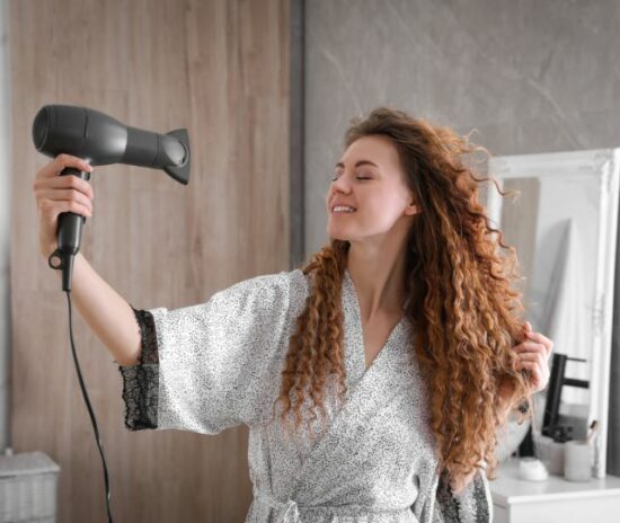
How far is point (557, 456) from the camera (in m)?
2.46
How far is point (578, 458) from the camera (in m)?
2.38
